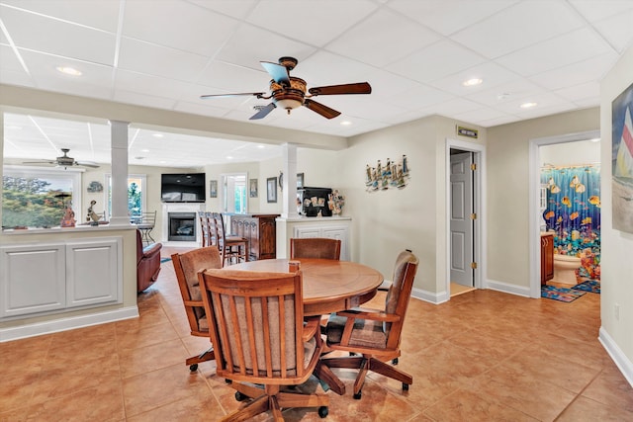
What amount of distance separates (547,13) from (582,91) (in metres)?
1.82

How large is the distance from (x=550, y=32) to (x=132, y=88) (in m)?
3.47

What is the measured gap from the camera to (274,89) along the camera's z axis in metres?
2.25

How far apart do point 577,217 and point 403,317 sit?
5.00 metres

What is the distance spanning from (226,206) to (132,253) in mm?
5688

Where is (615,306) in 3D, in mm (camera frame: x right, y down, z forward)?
(2415, 774, 2559)

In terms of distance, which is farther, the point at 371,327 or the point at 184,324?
the point at 184,324

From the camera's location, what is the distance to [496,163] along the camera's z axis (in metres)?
4.62

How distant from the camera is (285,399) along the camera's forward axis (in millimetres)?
1812

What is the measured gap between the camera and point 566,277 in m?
4.99

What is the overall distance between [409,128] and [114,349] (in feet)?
13.6

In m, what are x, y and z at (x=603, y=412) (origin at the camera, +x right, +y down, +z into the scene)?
(1.74, 1.23, 1.92)

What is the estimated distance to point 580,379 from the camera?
227cm

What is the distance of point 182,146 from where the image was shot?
618 cm

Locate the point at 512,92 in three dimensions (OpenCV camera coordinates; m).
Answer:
(1.98, -1.20, 3.20)

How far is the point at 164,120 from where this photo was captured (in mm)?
3771

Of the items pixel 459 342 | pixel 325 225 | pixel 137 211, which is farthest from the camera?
pixel 137 211

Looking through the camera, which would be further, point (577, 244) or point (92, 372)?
point (577, 244)

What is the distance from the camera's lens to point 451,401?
203 cm

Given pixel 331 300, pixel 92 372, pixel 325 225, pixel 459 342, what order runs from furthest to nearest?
1. pixel 325 225
2. pixel 459 342
3. pixel 92 372
4. pixel 331 300

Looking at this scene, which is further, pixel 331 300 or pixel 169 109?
pixel 169 109

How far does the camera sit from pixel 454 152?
5.09 meters

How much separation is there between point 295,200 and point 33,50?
3309 mm
